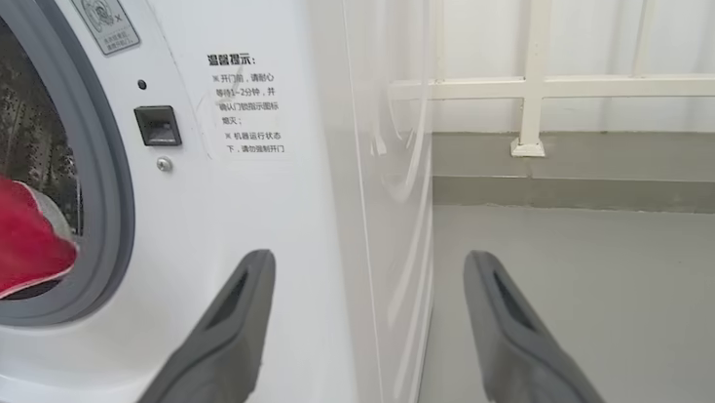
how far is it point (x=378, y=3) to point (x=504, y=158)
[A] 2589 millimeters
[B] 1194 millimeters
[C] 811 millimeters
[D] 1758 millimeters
C
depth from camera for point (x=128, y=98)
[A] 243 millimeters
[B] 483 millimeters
A
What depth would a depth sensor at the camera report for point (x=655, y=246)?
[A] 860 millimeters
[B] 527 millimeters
A
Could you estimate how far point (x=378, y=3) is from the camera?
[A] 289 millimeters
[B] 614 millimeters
A
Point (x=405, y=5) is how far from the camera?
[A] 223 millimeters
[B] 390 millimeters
B
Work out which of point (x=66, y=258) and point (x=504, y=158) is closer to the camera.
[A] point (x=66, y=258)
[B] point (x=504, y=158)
A
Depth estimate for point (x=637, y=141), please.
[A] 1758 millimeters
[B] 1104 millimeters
B
